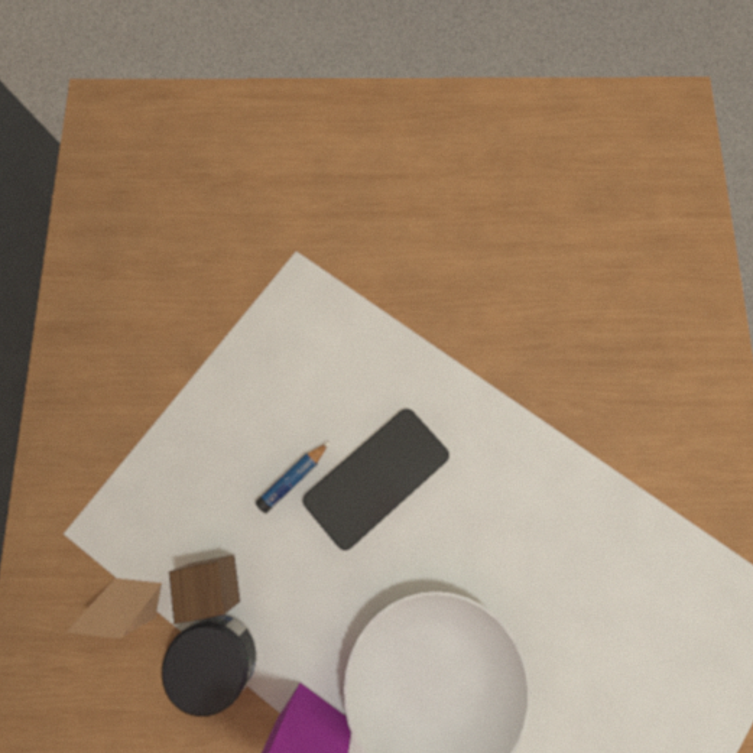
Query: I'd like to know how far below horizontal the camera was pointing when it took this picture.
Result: Approx. 76°
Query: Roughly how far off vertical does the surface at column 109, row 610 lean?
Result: Approx. 29°
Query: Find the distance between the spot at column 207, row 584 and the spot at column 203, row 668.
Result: Approx. 3.2 inches
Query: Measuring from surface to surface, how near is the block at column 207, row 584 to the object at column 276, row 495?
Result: Approx. 2.1 inches
